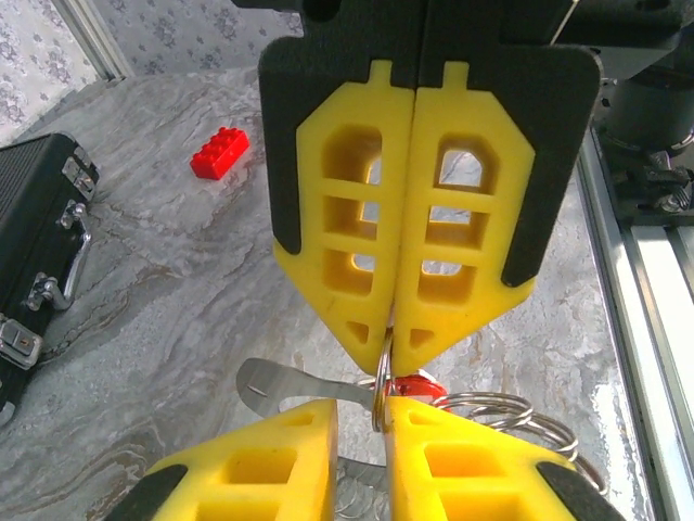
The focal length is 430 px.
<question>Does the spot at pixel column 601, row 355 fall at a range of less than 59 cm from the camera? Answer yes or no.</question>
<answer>Yes</answer>
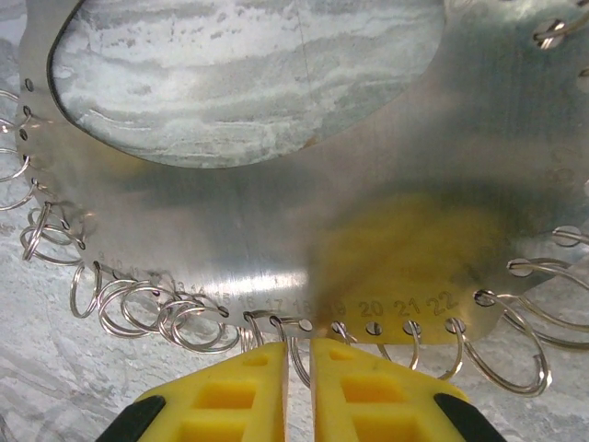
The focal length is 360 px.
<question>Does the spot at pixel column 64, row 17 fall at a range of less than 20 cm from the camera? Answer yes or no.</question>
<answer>Yes</answer>
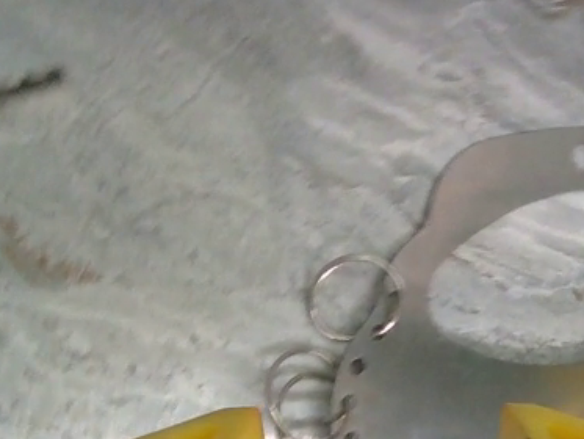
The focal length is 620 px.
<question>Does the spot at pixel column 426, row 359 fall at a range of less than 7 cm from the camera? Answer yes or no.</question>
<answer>No</answer>
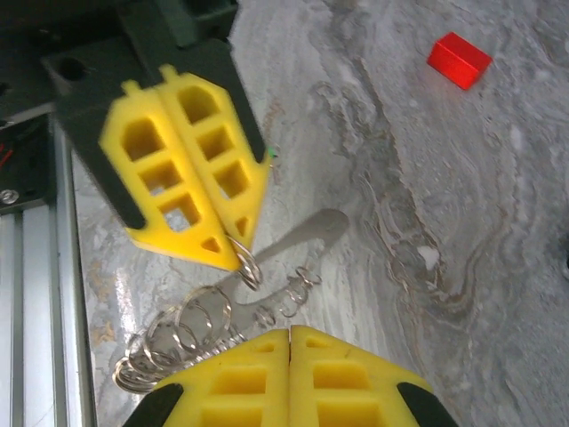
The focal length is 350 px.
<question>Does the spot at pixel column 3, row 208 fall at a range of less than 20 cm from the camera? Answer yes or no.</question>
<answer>No</answer>
